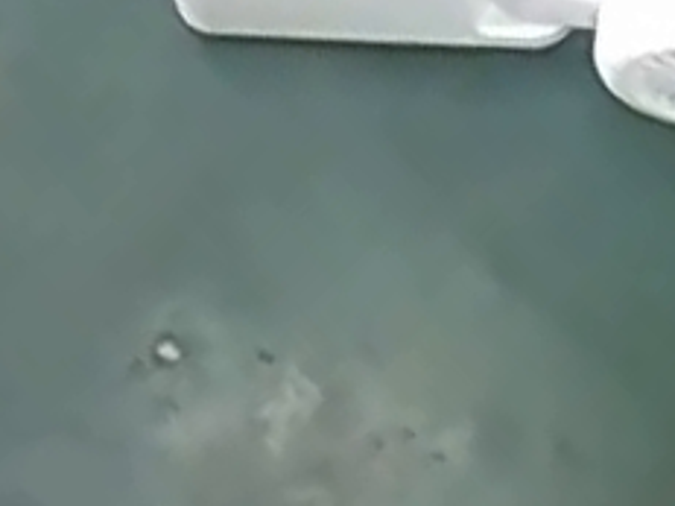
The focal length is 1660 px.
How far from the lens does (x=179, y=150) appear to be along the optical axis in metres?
0.421

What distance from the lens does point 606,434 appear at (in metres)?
0.401

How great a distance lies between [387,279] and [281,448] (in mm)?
49

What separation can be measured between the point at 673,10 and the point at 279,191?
4.21 inches

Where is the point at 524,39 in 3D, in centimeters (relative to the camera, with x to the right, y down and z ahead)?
(4.7, -5.4, 41.7)

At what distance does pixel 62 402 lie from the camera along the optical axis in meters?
0.404

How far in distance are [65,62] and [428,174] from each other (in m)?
0.098

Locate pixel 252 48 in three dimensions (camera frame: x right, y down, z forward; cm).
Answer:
(-2.2, -5.3, 42.9)

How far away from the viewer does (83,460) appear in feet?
1.305

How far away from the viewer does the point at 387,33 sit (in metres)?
0.418

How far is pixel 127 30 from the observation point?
0.433 meters

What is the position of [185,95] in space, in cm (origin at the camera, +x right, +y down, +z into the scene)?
(-3.9, -4.0, 42.7)

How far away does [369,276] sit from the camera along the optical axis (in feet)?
1.345

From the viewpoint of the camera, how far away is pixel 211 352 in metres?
0.404

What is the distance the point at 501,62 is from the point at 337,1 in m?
0.047

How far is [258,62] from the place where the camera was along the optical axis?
429 millimetres
